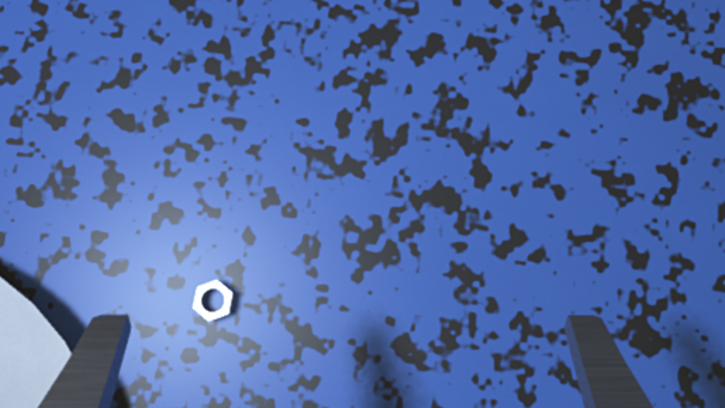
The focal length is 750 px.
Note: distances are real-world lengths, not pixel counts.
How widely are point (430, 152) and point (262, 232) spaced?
2.73 inches

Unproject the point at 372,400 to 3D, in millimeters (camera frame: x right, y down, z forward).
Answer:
(4, 70, 269)

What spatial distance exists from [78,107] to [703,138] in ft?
0.78

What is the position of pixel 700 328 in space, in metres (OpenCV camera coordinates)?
(0.122, 0.045, 0.268)

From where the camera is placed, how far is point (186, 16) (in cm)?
29.2

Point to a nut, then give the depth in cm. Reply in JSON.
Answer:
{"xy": [202, 300], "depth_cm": 27.1}

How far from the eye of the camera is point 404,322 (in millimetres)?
272

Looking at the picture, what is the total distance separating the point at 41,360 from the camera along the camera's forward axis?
0.848ft

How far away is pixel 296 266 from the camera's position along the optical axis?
0.907ft

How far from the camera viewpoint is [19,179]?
28.5 cm

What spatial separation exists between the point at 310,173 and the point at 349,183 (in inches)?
0.60

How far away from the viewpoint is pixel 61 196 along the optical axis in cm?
28.3

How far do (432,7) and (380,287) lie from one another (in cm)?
11.0

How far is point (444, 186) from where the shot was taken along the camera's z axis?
0.28m

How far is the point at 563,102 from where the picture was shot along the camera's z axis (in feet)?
0.93
